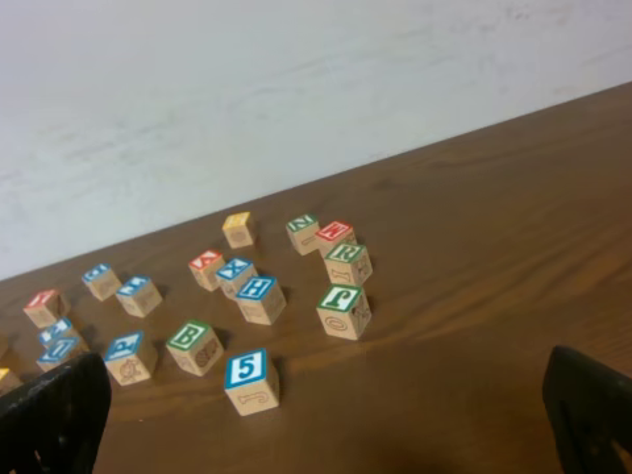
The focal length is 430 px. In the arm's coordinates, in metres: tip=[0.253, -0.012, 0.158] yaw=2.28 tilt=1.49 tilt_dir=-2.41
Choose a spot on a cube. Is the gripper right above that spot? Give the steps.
Cube: pixel (342, 307)
Where the gripper would land: below the picture
Offset right in the picture ≈ -0.023 m
Offset up in the picture ≈ 0.191 m
Picture right, in the arm's axes = (cos(yaw), sin(yaw)) = (cos(2.28), sin(2.28)) = (-0.651, 0.759)
Picture up, in the arm's axes = (-sin(yaw), cos(yaw)) = (-0.759, -0.651)
Move = offset right × picture right + offset up × picture up = -0.023 × (-0.651, 0.759) + 0.191 × (-0.759, -0.651) = (-0.130, -0.142) m
Goal = tip + move = (0.253, -0.012) + (-0.130, -0.142) = (0.123, -0.154) m
Length of the move = √((-0.130)² + (-0.142)²) = 0.193 m
Lined up (within 0.02 m)? 0.193 ≥ 0.02, so no
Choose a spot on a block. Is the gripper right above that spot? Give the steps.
Block: pixel (252, 382)
Where the gripper would land: below the picture
Offset right in the picture ≈ -0.090 m
Offset up in the picture ≈ 0.138 m
Picture right, in the arm's axes = (cos(yaw), sin(yaw)) = (cos(2.28), sin(2.28)) = (-0.651, 0.759)
Picture up, in the arm's axes = (-sin(yaw), cos(yaw)) = (-0.759, -0.651)
Move = offset right × picture right + offset up × picture up = -0.090 × (-0.651, 0.759) + 0.138 × (-0.759, -0.651) = (-0.046, -0.158) m
Goal = tip + move = (0.253, -0.012) + (-0.046, -0.158) = (0.207, -0.170) m
Length of the move = √((-0.046)² + (-0.158)²) = 0.165 m
Lined up (within 0.02 m)? 0.165 ≥ 0.02, so no
